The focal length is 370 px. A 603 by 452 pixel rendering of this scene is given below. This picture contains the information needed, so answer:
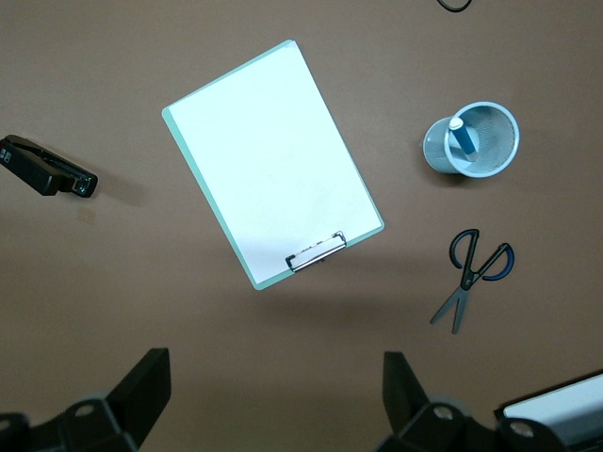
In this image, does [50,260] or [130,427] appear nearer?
[130,427]

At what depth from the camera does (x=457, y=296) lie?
551mm

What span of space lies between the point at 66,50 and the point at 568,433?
94.9 cm

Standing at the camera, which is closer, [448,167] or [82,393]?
[448,167]

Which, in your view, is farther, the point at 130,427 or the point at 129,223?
the point at 129,223

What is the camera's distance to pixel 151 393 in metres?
0.131

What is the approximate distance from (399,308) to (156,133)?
0.454m

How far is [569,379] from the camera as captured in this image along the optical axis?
1.829 feet

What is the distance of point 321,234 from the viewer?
550mm

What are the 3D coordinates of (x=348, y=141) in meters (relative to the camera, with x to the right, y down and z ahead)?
(0.065, -0.126, 0.535)

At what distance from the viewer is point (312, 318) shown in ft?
1.863

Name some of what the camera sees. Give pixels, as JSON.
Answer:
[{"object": "mesh cup", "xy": [470, 141]}]

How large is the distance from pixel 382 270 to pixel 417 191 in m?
0.129

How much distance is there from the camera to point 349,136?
1.752 ft

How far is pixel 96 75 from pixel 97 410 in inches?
22.53

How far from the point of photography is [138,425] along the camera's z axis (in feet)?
0.399

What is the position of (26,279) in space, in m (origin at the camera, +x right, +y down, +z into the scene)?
(-0.446, 0.083, 0.581)

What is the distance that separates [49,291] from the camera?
0.582 m
